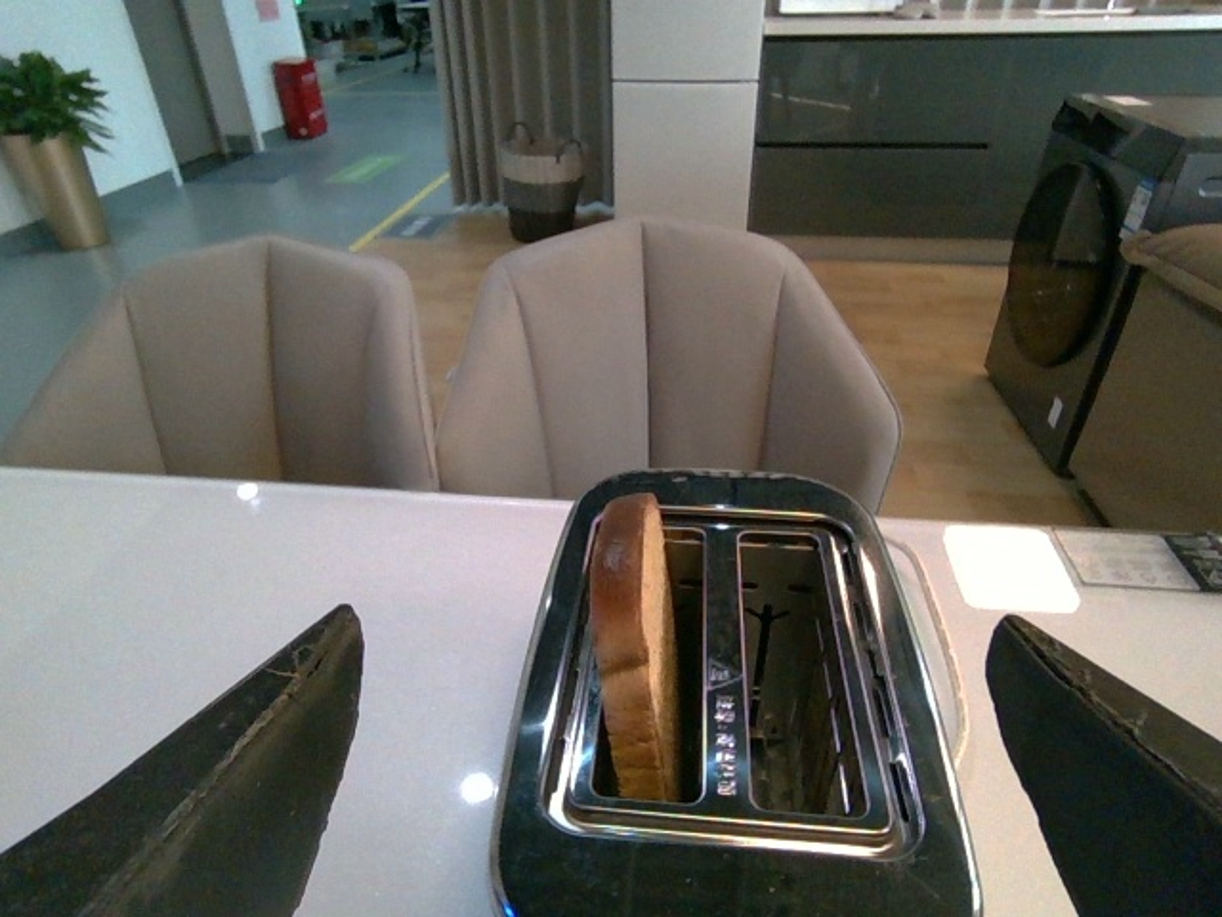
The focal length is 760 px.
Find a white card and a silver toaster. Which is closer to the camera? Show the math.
White card: pixel (1007, 566), depth ≈ 63.2 cm
Silver toaster: pixel (736, 870), depth ≈ 22.1 cm
Compare the depths: 22.1 < 63.2
Closer to the camera: silver toaster
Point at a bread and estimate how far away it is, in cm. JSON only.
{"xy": [631, 648], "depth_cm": 25.3}
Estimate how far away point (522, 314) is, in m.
0.82
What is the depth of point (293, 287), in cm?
83.7
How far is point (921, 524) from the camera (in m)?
0.68
